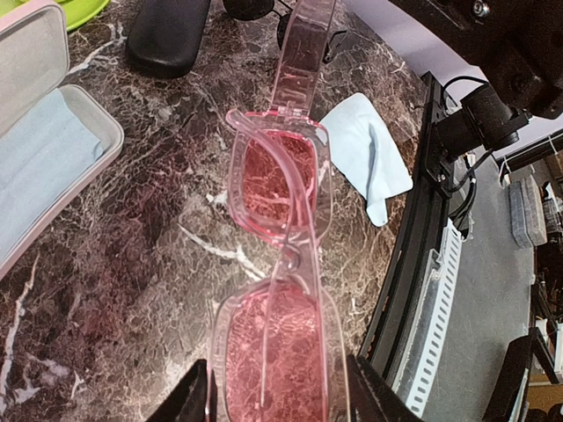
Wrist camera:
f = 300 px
Point <353, 223> has a depth from the camera of 10.8in.
From the viewpoint of this photo, point <282, 309> is 3.6in away.
Point <27, 263> appears at a camera distance of 5.5in.
As far as I can tell, point <61, 301> is 5.7in from the camera.
Looking through the camera, point <72, 279> is about 6.0in away.
Looking at point <161, 315> and point <329, 119>, the one further back is point <329, 119>.
The real-world distance between point <282, 309> and point <72, 279> is approximately 5.4in.
